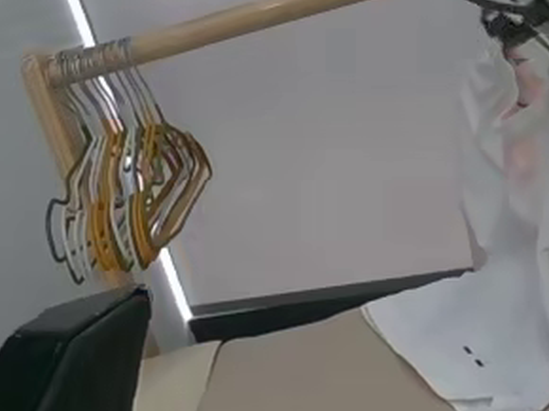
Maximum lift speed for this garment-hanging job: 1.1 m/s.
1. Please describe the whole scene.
A bunch of hangers in white, yellow, brown and dark colours hangs at one end of a wooden rail, in front of a plain grey backdrop with a bright strip of light. On the right, a white piece of cloth is held up by something dark at the top and drapes down over a beige surface. A dark object, probably part of the gripper, shows in the lower left corner.
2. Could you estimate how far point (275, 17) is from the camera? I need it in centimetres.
74.2
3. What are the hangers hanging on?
A wooden rail
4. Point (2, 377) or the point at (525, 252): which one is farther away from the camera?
point at (525, 252)
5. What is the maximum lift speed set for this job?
1.1 m/s
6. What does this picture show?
It shows a tilted view of a wooden rail with a cluster of coloured hangers on it, and a white cloth draping down on the right.
